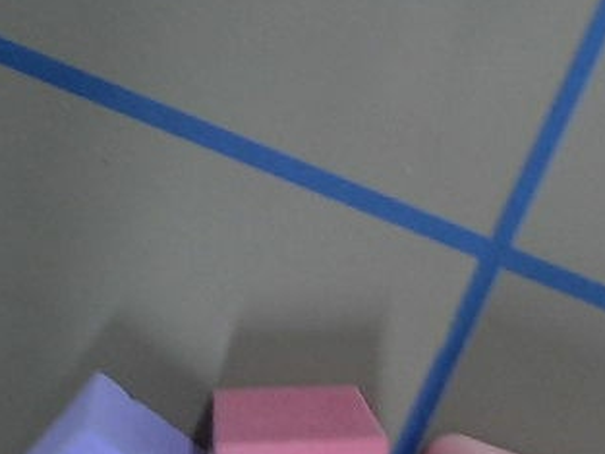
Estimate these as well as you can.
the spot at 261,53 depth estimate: 348 mm
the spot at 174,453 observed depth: 342 mm
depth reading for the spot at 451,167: 366 mm
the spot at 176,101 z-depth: 346 mm
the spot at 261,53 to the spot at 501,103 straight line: 100 mm
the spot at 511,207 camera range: 372 mm
